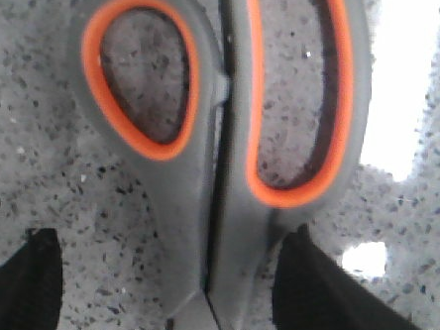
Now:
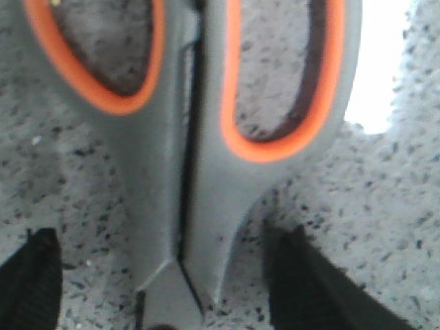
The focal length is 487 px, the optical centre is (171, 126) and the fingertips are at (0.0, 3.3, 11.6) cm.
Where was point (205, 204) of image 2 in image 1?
[229, 242]
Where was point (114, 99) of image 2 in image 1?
[152, 146]
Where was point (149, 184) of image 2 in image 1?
[181, 222]
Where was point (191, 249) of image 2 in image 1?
[216, 282]
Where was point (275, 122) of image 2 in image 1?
[294, 172]
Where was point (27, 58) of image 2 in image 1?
[79, 108]
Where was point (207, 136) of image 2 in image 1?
[233, 182]
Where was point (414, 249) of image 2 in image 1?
[419, 293]
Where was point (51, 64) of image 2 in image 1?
[99, 114]
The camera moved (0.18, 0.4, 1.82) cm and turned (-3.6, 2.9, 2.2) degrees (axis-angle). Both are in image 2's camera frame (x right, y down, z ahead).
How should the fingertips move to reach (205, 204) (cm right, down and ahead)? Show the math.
In image 1: (229, 242)
Lens distortion: small
Corrected for the turn = (229, 242) rotated by (3.6, -2.9, -2.2) degrees = (207, 208)
Disparity in y = 208 − 204 = 4 px, too small to triangulate
Depth ≈ 11.6 cm
Right of the camera = (x − centre x) × depth / focal length = (205 − 171) × 11.6 / 487 = 0.8 cm
Down from the camera = (y − centre y) × depth / focal length = (204 − 126) × 11.6 / 487 = 1.9 cm
From the fingertips = (right, down, depth) − fingertips = (0.8, 1.9, 11.6) − (0.0, 3.3, 11.6) = (0.8, -1.4, 0.0) cm
Would closing now pinch that exact spot? maybe
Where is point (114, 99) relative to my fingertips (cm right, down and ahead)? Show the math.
In image 1: (152, 146)
Lens distortion: small
Corrected for the turn = (152, 146) rotated by (3.6, -2.9, -2.2) degrees = (127, 117)
Disparity in y = 117 − 99 = 18 px
Pixels from centre = 117 − 126 = -9 px
Depth = (focal length × move down − pixels from centre × move ahead) / disparity = (487 × 0.4 − (-9) × 1.82) / 18 = (194.8 − (-16.38)) / 18 = 211.18 / 18 = 11.7 cm
Right of the camera = (x − centre x) × depth / focal length = (114 − 171) × 11.7 / 487 = -1.4 cm
Down from the camera = (y − centre y) × depth / focal length = (99 − 126) × 11.7 / 487 = -0.6 cm
From the fingertips = (right, down, depth) − fingertips = (-1.4, -0.6, 11.7) − (0.0, 3.3, 11.6) = (-1.4, -3.9, 0.1) cm
Would closing now pinch that exact spot? no
